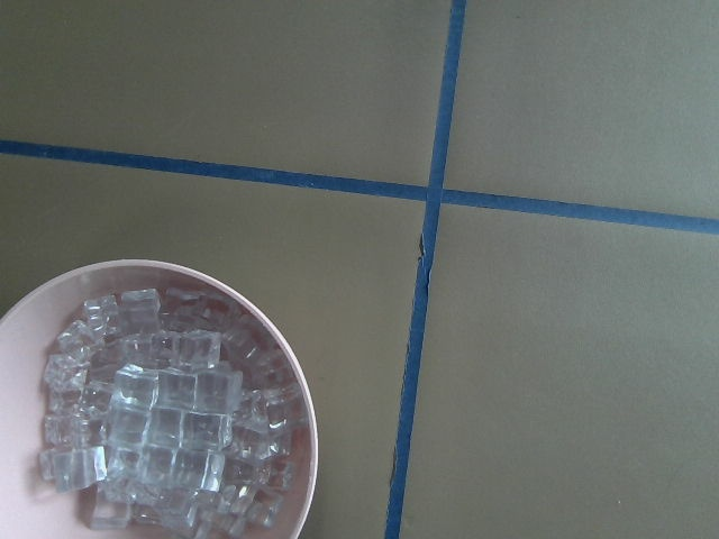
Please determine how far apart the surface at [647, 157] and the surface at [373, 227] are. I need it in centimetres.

19.8 cm

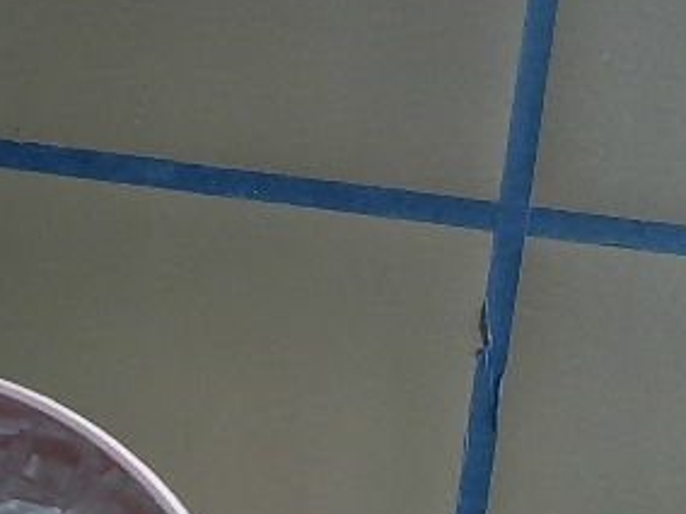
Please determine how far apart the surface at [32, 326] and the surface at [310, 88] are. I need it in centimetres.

12.7 cm

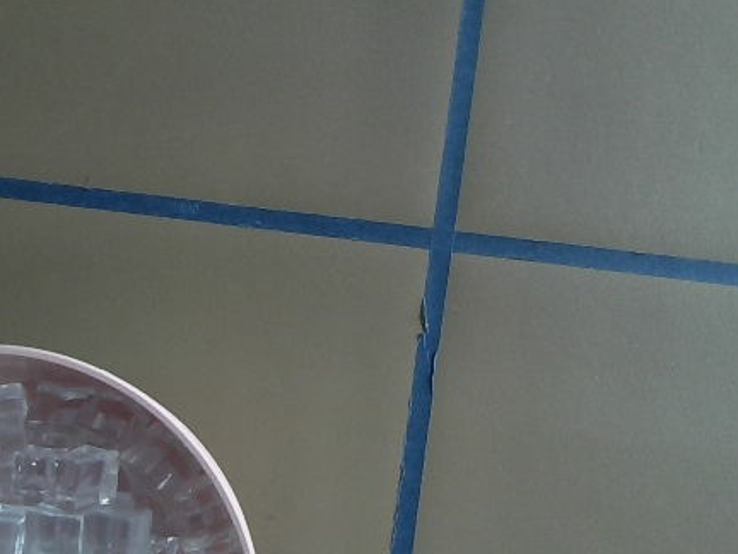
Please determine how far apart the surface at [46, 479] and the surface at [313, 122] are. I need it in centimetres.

20.1 cm

